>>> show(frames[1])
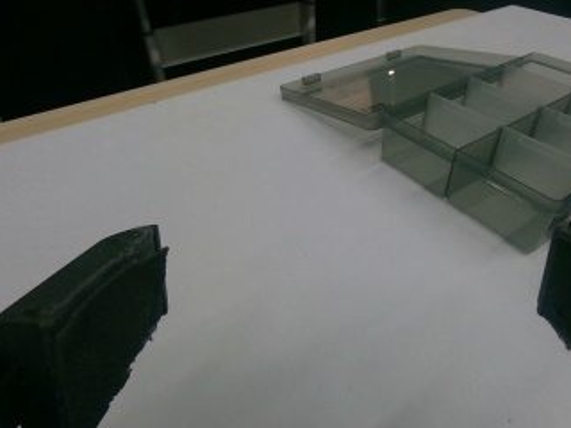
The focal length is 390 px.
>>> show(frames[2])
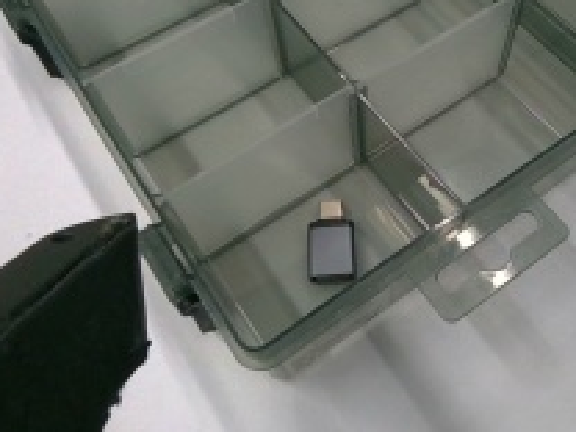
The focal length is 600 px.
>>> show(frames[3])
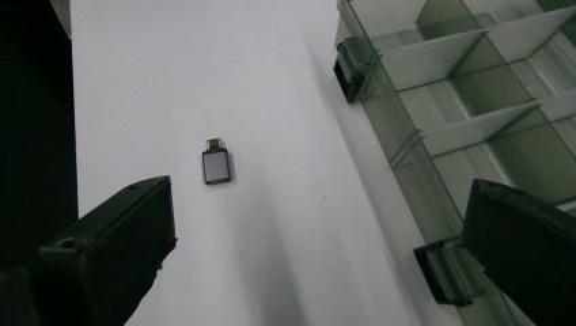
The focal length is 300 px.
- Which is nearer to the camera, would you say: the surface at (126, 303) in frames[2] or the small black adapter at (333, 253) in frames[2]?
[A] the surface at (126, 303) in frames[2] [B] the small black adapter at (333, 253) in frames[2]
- A
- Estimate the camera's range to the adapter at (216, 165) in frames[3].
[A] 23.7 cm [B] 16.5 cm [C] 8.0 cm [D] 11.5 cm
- B
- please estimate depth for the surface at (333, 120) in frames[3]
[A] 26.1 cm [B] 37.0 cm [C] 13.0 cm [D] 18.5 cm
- D
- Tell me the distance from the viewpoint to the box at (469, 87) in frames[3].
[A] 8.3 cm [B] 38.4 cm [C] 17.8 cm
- C
